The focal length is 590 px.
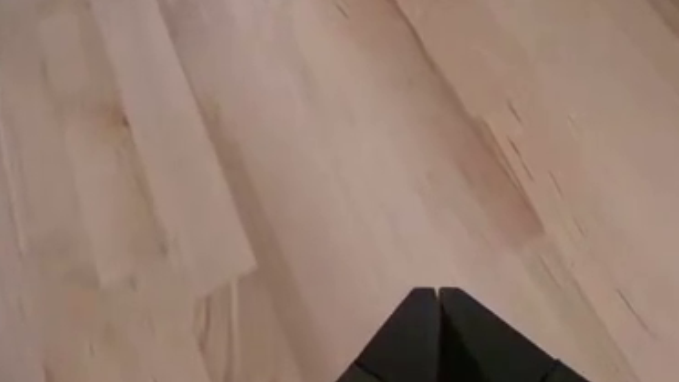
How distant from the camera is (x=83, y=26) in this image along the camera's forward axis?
0.44 m

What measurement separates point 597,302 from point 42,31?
42.0 centimetres

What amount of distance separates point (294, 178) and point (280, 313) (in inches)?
3.01

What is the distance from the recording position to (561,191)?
287mm

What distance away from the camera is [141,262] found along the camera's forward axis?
1.147 ft

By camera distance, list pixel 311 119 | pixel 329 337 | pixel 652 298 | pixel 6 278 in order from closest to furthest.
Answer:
pixel 652 298 < pixel 329 337 < pixel 311 119 < pixel 6 278

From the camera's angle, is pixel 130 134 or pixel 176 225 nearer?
pixel 176 225

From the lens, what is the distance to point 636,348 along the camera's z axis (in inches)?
9.84

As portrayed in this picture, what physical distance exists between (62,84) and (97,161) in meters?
0.07

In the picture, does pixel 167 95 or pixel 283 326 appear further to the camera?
pixel 167 95

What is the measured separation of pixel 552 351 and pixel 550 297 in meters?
0.03

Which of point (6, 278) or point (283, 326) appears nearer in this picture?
point (283, 326)

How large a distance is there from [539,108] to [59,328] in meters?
0.30

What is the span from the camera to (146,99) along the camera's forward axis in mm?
395

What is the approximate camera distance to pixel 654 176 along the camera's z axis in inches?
10.80

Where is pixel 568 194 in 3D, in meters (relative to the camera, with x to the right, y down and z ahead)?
(0.114, 0.002, 0.285)

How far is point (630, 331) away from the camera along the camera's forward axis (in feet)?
0.83

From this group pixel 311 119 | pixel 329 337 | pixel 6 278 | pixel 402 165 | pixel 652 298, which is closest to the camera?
pixel 652 298

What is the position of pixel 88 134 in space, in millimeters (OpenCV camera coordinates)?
(-162, -37, 400)

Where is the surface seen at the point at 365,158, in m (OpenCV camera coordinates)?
(0.015, -0.018, 0.328)

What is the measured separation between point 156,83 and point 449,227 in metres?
0.22

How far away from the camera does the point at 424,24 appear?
350mm

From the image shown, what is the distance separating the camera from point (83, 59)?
0.43m
